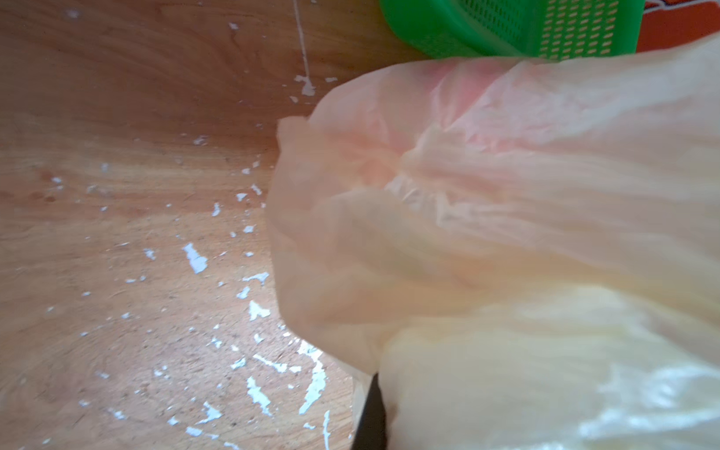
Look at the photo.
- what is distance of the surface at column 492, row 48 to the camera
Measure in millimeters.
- 175 millimeters.
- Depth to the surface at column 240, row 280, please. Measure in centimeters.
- 22.8 centimeters.
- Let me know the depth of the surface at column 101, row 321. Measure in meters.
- 0.197 meters.
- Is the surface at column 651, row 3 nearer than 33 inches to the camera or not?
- Yep.
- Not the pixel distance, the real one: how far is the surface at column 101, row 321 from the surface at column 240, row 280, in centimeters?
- 7.8 centimeters.
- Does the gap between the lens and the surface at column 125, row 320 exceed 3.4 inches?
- Yep.
